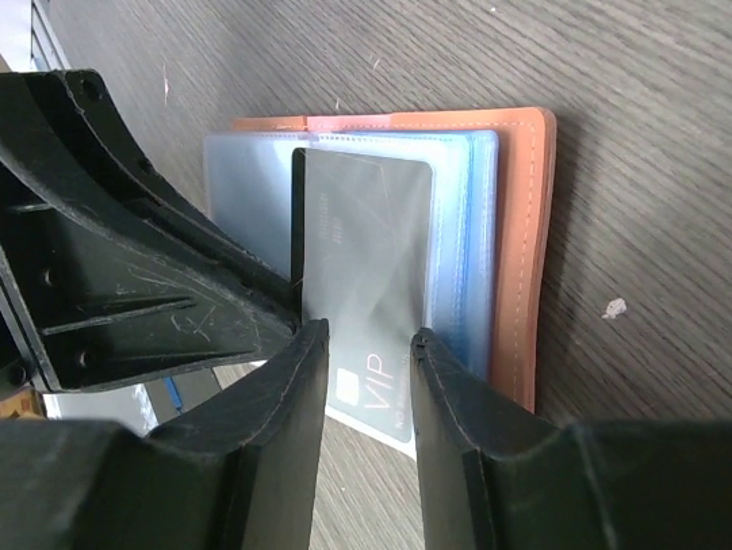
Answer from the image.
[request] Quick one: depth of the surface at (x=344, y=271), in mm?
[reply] 164 mm
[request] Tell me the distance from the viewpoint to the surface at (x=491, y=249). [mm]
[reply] 124 mm
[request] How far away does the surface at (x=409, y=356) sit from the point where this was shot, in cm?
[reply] 15.3 cm
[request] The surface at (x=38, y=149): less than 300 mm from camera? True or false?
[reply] True
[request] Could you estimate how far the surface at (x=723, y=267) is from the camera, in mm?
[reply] 96 mm
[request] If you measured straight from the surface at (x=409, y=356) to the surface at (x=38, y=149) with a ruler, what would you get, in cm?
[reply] 12.3 cm
